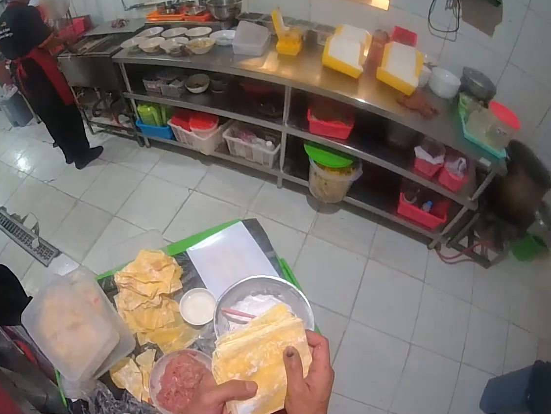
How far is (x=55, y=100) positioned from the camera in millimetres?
1604

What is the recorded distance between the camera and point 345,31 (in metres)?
1.465

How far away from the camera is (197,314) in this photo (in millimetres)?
669

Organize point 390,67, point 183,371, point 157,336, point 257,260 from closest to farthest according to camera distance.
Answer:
point 183,371 < point 157,336 < point 257,260 < point 390,67

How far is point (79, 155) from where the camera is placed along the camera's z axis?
2191mm

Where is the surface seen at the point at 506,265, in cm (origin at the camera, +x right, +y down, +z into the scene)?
(179.1, 36.2, 176.6)

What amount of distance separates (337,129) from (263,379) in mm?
1410

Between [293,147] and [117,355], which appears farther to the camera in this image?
[293,147]

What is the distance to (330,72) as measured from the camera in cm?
145.5

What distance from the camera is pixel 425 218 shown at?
1676 millimetres

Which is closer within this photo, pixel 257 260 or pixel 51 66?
pixel 257 260

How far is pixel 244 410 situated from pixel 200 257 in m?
0.530

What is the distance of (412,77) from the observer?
1360mm

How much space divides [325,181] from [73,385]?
4.809ft

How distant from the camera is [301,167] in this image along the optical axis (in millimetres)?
1791

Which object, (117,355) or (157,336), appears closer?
(117,355)

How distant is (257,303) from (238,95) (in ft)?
4.492

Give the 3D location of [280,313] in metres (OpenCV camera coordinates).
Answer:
(0.008, 0.135, 0.370)

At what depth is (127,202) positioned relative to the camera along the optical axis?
6.516ft

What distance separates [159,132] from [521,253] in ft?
9.162

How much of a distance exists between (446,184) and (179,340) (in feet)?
4.867

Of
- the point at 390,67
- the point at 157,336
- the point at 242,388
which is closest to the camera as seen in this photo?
the point at 242,388

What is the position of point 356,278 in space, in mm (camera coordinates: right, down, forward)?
(486, 409, 1715)
